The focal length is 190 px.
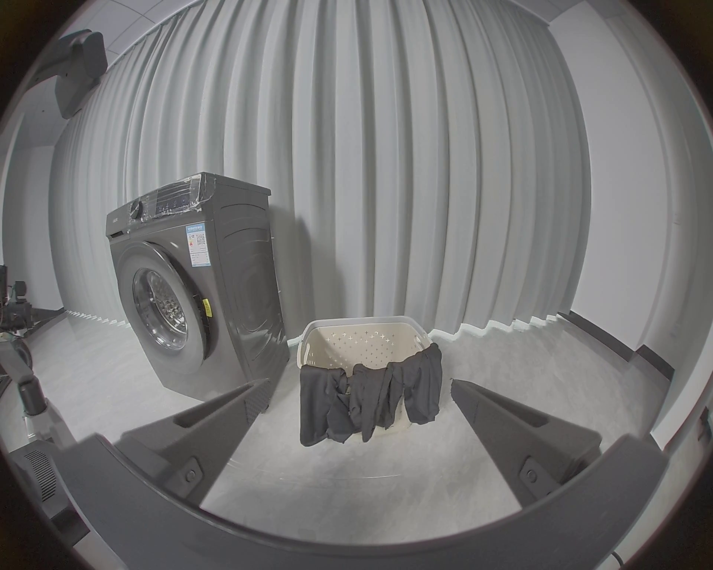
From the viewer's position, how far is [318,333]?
0.666m

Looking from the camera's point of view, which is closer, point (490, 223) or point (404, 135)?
point (404, 135)

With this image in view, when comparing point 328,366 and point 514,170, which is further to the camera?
point 514,170

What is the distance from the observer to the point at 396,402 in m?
0.472

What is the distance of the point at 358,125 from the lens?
29.41 inches

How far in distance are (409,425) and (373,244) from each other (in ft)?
2.705

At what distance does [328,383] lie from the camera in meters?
0.426

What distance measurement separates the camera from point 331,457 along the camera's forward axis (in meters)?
0.493

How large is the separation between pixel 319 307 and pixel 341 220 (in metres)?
0.476

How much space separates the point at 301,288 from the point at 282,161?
679 millimetres

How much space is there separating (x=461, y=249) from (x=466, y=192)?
0.304m

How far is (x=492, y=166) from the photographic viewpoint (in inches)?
33.16

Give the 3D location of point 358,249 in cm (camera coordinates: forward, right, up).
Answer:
(94.8, 0.8, 17.7)

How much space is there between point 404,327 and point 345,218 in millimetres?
599

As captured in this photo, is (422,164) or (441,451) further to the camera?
(422,164)

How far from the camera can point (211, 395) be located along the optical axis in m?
0.596

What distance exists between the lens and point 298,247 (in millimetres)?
999

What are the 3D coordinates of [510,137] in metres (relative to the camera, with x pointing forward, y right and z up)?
(0.758, 0.892, 0.855)

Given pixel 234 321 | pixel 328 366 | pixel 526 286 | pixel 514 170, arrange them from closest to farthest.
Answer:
pixel 234 321
pixel 328 366
pixel 514 170
pixel 526 286

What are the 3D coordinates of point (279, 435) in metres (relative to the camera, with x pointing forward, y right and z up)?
(0.556, -0.278, -0.542)

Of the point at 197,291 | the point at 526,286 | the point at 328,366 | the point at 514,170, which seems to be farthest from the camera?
the point at 526,286

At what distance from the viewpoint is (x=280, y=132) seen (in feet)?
2.505

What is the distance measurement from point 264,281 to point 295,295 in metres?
0.339
